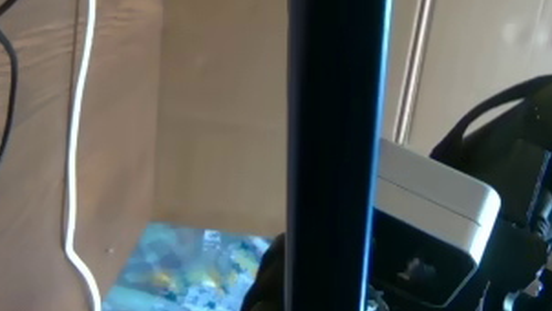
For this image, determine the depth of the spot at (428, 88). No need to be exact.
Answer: 102 centimetres
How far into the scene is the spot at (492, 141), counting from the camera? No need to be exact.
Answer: 24 centimetres
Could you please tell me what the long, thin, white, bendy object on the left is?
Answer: A cable
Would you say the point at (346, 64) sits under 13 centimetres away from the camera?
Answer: yes
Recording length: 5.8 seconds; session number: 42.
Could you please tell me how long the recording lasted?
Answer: 5.8 seconds
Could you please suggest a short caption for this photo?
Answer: Dark upright bar before brown panels
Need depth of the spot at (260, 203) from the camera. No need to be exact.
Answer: 111 centimetres
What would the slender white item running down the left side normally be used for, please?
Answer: Carrying power or data
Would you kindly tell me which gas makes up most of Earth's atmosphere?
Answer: Nitrogen
